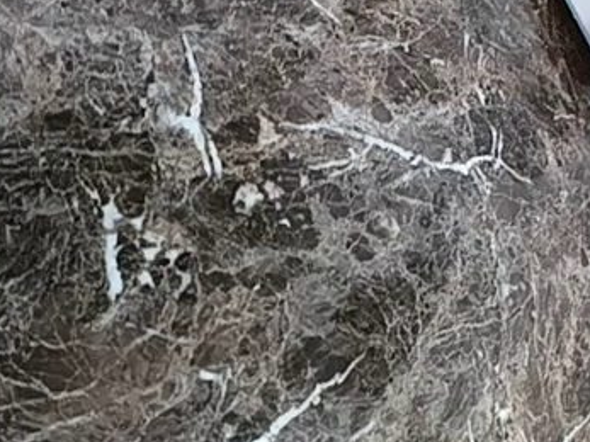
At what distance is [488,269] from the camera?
0.366 m

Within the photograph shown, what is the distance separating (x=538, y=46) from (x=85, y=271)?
446mm

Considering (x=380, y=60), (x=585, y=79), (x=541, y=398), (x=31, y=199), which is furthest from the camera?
(x=585, y=79)

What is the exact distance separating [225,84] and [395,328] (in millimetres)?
153

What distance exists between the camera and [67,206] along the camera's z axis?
8.49 inches

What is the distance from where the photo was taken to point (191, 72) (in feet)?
0.864

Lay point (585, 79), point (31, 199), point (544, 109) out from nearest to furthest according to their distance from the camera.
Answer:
point (31, 199)
point (544, 109)
point (585, 79)

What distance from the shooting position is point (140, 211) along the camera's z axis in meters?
0.234

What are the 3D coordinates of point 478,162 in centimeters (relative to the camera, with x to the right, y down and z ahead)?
(12.5, -4.0, 38.3)

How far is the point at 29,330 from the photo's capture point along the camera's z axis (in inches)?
7.76

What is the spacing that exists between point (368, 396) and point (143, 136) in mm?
167

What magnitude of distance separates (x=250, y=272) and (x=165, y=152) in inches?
2.57

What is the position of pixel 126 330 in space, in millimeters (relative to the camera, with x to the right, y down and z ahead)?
(-66, 43, 220)

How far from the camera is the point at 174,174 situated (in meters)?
0.247

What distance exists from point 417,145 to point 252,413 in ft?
0.619

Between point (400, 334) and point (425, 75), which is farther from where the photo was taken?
point (425, 75)

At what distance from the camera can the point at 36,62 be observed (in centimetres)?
21.9

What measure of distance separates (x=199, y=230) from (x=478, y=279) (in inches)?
7.67

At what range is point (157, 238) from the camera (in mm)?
236

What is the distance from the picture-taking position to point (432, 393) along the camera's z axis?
0.315 meters

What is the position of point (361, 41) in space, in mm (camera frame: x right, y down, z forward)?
(42, -106, 339)

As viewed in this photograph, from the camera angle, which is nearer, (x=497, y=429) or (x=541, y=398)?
(x=497, y=429)
